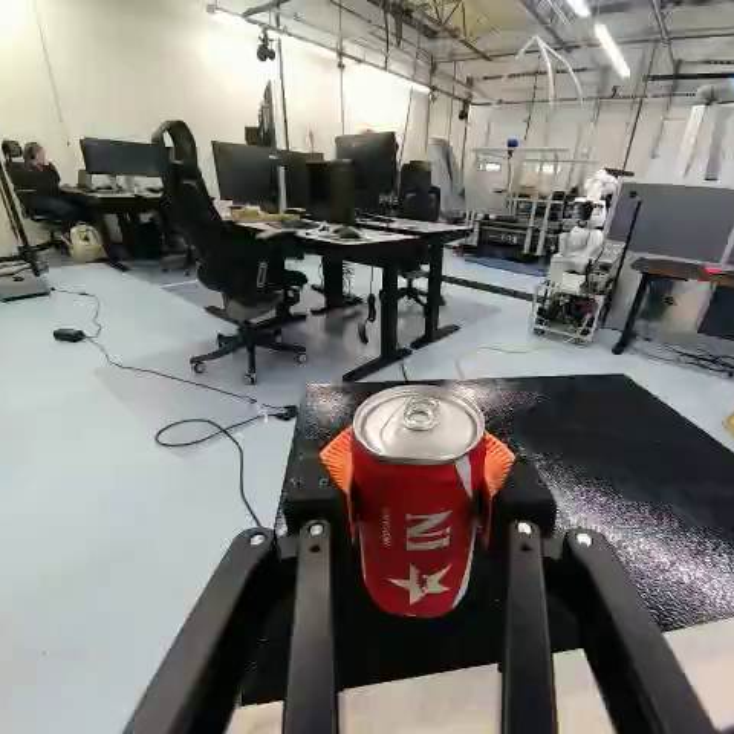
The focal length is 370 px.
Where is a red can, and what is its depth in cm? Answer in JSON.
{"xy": [419, 435], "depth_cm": 14.7}
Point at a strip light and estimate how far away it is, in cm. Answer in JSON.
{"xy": [623, 64], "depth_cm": 535.9}
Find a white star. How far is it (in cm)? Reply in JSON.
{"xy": [431, 584], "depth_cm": 16.9}
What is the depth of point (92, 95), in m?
3.854
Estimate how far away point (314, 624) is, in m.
0.097
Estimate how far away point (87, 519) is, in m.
1.176
